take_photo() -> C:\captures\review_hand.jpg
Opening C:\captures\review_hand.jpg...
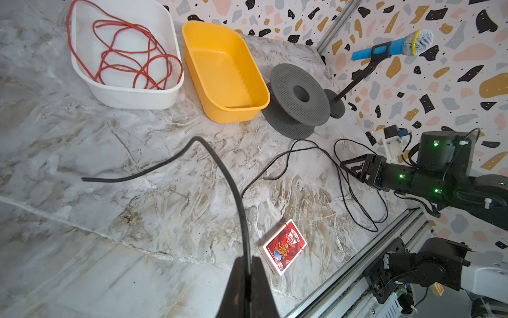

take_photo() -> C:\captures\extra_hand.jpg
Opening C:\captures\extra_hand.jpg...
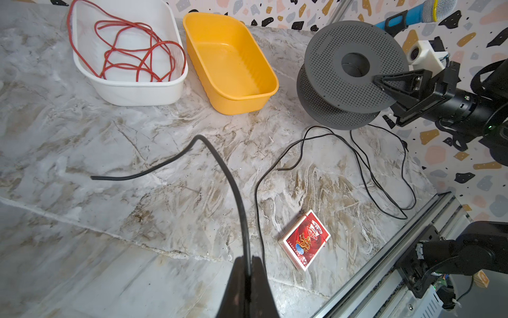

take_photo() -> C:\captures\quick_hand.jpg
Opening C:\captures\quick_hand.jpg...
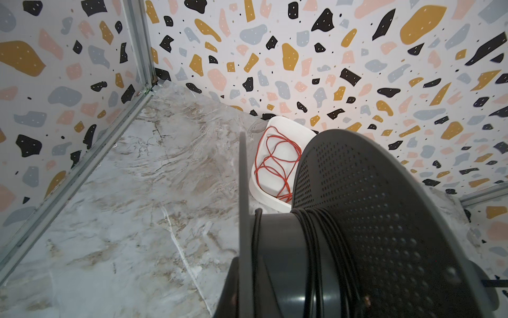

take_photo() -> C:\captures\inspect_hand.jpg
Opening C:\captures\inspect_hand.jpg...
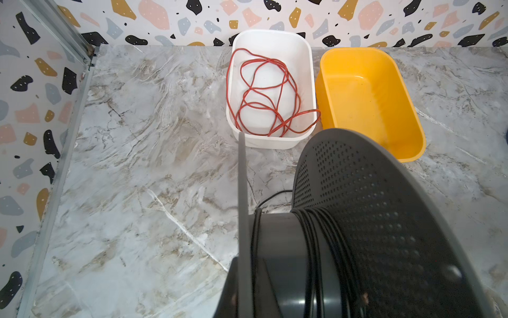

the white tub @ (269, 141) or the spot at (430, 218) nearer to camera The spot at (430, 218).
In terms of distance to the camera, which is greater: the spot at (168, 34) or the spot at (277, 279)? The spot at (168, 34).
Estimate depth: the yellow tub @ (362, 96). Approximately 415 mm.
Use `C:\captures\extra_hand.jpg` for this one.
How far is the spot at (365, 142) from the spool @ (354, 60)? Approximately 240 mm.
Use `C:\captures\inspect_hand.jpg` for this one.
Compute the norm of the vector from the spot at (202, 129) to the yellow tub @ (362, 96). Approximately 375 mm.
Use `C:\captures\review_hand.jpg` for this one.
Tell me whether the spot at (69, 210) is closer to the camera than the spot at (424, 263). Yes.
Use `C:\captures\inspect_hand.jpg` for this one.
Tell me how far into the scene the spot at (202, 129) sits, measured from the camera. Approximately 373 mm.
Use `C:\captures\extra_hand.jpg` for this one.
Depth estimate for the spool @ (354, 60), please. Approximately 390 mm.
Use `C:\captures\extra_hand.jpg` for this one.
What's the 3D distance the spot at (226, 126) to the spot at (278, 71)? Approximately 275 mm.
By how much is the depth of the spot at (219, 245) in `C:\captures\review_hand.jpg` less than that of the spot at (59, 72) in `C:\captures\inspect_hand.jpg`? 75 mm.
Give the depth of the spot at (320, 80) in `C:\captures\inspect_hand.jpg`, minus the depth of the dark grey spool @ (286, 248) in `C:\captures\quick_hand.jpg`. 254 mm.
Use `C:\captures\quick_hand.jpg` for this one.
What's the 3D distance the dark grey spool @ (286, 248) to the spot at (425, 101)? Approximately 584 mm.
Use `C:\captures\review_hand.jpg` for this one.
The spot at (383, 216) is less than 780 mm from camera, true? Yes.
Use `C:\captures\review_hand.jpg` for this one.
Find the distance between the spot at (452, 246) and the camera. Approximately 367 mm.
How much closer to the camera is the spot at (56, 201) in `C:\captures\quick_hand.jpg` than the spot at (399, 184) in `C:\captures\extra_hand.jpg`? 176 mm.
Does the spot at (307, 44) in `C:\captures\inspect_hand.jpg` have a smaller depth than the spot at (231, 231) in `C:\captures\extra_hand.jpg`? No.
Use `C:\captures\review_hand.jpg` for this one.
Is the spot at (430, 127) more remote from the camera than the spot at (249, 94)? Yes.
